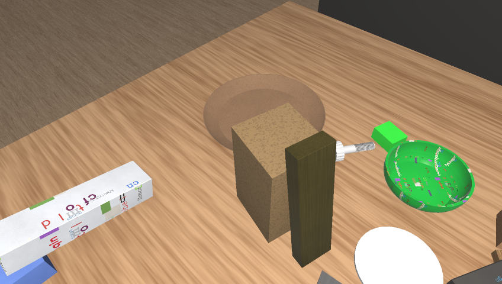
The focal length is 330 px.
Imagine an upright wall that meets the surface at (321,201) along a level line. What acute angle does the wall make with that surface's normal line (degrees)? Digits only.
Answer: 78
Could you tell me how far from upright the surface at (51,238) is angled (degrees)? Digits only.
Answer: 0
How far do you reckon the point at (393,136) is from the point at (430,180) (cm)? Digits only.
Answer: 7.8
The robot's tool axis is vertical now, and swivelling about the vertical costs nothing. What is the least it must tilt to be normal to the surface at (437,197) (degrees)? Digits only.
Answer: 0
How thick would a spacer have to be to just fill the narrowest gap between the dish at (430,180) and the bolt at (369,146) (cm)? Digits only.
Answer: 2.3
